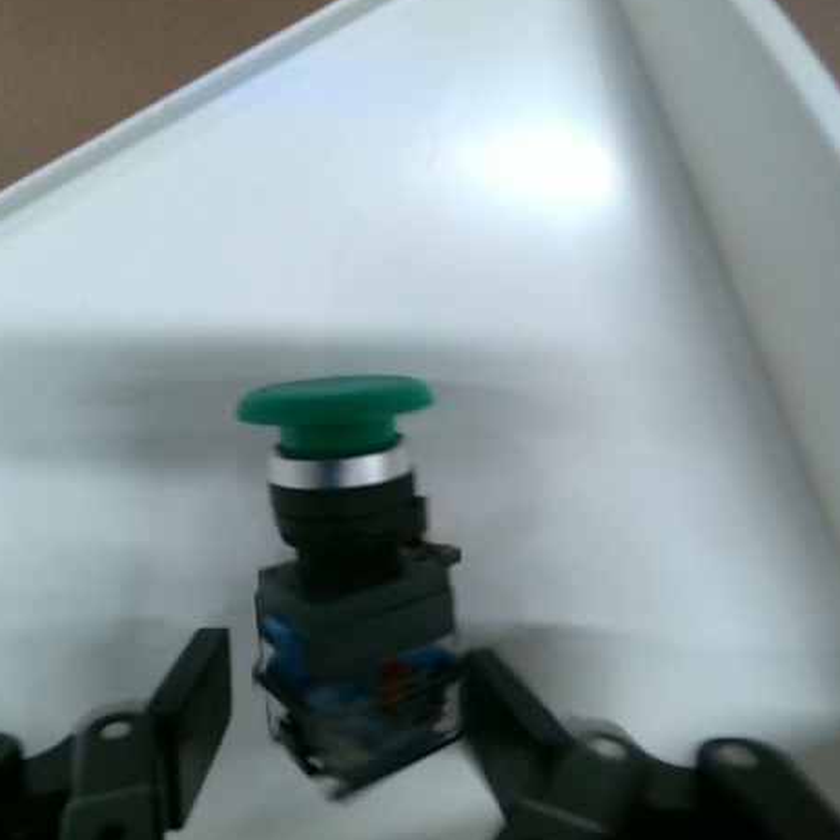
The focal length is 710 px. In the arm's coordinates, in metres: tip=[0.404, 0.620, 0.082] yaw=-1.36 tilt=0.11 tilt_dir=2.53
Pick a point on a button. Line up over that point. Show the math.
Button: pixel (345, 574)
Where the gripper would land: (355, 669)
Offset right in the picture ≈ 0.000 m
Offset up in the picture ≈ 0.030 m
Picture right, in the arm's axes = (cos(yaw), sin(yaw)) = (cos(-1.36), sin(-1.36)) = (0.209, -0.978)
Picture up, in the arm's axes = (-sin(yaw), cos(yaw)) = (0.978, 0.209)
Move = offset right * picture right + offset up * picture up = 0.000 * (0.209, -0.978) + 0.030 * (0.978, 0.209) = (0.029, 0.006) m
New position = tip + move = (0.404, 0.620) + (0.029, 0.006) = (0.433, 0.626) m
Distance to move = sqrt(0.029^2 + 0.006^2) = 0.030 m
Lined up to begin with (within 0.02 m)? 0.030 >= 0.02, so no
